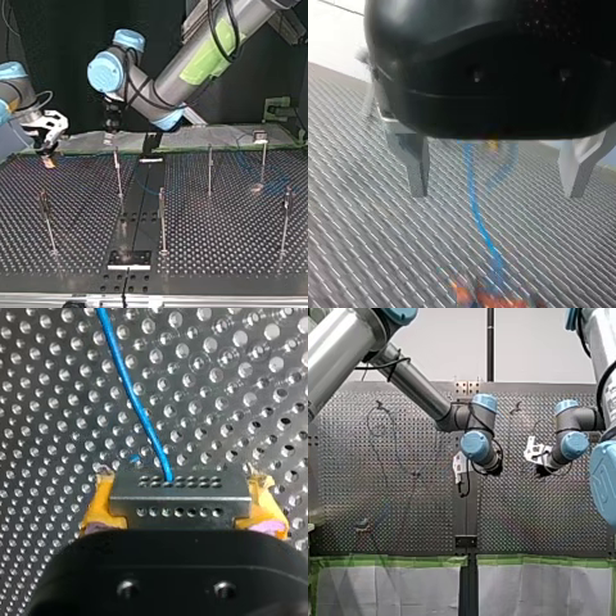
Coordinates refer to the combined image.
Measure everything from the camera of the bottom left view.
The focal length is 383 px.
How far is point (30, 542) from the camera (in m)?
0.410
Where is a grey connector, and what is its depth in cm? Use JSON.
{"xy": [176, 503], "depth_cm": 11.5}
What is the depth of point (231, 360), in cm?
25.4
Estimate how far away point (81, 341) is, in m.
0.285
